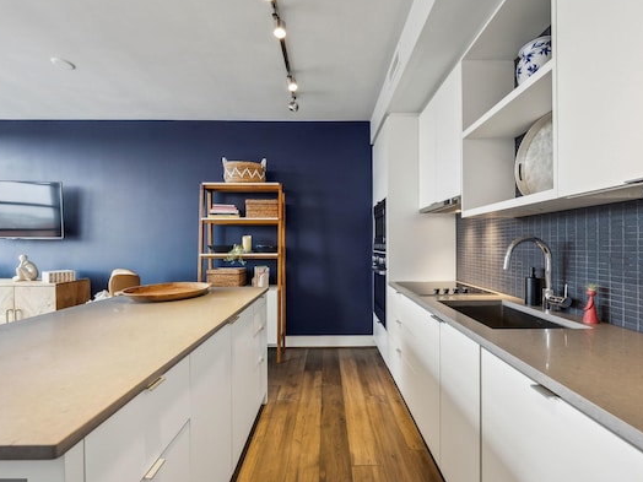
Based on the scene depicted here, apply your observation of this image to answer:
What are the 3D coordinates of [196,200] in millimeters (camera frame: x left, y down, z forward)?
(1480, -483, 4054)

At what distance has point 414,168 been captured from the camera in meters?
2.91

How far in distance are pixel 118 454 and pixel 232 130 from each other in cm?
381

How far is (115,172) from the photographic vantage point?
13.4 feet

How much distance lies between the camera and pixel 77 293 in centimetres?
389

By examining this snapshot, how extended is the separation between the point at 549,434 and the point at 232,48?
293 centimetres

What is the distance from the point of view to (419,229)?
9.45 ft

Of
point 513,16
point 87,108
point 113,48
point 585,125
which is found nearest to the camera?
point 585,125

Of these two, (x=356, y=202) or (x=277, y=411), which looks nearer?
(x=277, y=411)

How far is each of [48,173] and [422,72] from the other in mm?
4377

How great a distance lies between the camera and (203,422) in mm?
1202

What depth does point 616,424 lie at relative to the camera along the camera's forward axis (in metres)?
0.57

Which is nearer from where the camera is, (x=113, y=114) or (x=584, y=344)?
(x=584, y=344)

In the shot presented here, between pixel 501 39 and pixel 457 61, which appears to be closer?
pixel 501 39

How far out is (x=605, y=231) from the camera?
1275mm

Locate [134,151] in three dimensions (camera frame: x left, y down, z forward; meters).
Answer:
(2.22, -1.07, 4.07)

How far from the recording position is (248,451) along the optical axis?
1920 millimetres

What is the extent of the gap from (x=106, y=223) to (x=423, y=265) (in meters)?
3.70

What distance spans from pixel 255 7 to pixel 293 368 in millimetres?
2933

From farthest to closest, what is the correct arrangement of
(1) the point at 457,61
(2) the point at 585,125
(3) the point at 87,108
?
(3) the point at 87,108
(1) the point at 457,61
(2) the point at 585,125

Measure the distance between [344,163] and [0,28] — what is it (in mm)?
3001

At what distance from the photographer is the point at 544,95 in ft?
4.34

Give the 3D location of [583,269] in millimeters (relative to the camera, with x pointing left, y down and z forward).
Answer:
(-1143, 123, 1397)
